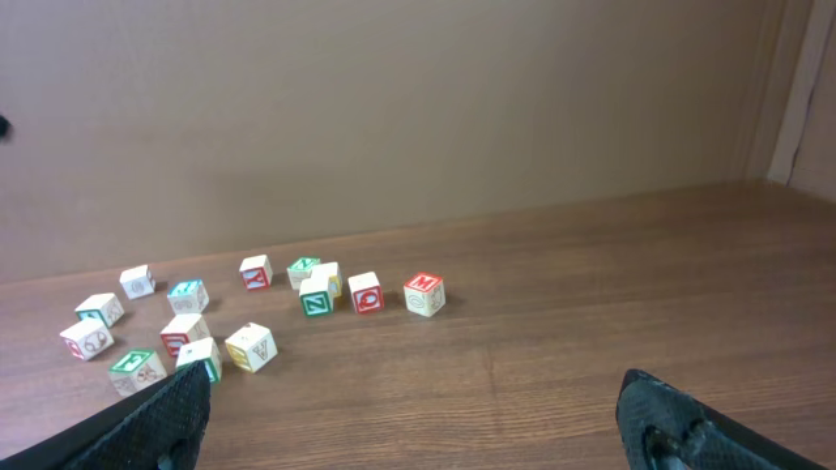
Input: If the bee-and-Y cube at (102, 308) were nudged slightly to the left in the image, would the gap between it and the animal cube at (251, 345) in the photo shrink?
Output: no
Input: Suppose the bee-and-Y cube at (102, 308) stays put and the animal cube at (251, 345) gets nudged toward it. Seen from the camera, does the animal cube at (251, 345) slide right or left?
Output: left
